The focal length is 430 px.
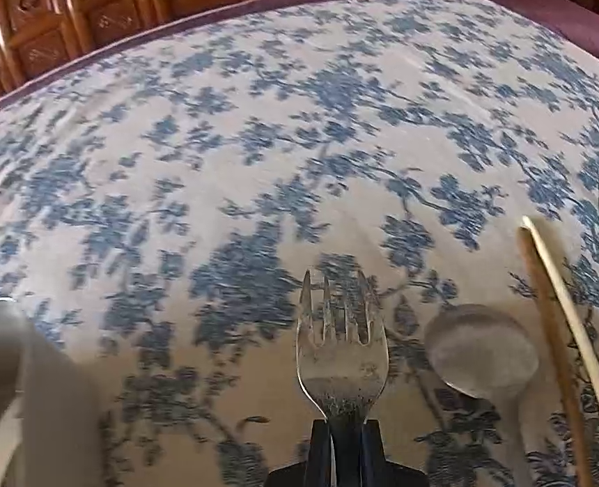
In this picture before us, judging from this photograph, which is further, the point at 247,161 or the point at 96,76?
the point at 96,76

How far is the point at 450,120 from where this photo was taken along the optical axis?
274 mm

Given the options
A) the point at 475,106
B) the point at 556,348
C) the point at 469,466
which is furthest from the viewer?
the point at 475,106

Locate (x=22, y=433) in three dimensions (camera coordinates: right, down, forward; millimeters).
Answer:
(-83, 49, 97)

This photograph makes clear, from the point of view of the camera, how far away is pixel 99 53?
93.2cm

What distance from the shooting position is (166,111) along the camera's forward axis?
333 mm

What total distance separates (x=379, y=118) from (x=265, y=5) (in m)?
0.83

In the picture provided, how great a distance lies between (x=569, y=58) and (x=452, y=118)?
9.52 inches

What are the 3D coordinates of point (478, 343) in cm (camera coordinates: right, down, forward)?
(7.1, 3.8, 15.6)

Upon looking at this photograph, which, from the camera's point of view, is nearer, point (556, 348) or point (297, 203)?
point (556, 348)

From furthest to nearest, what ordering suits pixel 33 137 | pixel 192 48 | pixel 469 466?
pixel 192 48, pixel 33 137, pixel 469 466

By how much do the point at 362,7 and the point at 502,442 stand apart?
534mm

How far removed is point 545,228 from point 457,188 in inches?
2.05

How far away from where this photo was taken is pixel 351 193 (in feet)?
0.75

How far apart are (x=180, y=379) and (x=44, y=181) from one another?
23.1 centimetres

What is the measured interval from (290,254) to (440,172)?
3.97 inches

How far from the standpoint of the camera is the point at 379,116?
27.9cm

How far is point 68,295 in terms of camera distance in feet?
0.67

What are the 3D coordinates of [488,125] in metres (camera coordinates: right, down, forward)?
(0.126, -0.086, 0.268)

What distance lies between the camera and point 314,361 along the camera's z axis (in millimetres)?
133

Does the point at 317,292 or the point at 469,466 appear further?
the point at 317,292

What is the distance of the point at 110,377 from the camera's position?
168mm

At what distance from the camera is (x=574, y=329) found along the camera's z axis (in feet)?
0.49
